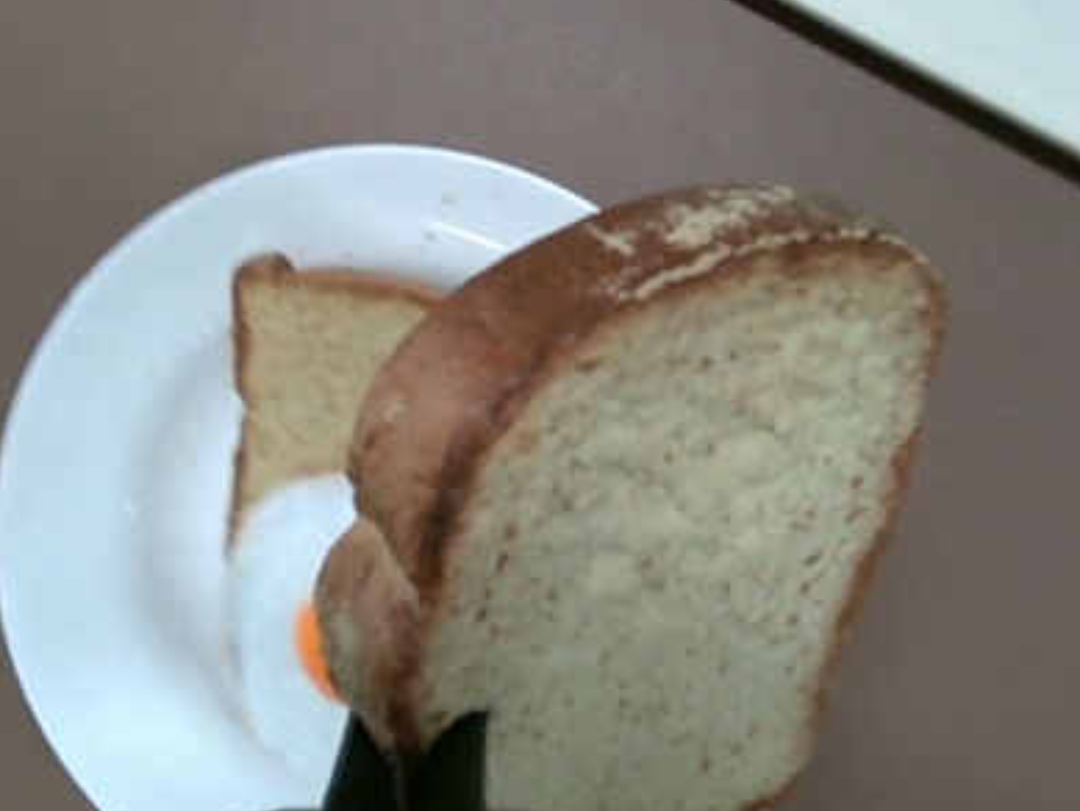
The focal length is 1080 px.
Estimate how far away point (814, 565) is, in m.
0.183
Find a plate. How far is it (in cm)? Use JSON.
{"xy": [112, 481], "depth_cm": 29.9}
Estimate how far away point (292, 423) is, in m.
0.303
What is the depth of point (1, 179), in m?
0.331
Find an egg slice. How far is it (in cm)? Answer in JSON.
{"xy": [292, 704], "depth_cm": 30.3}
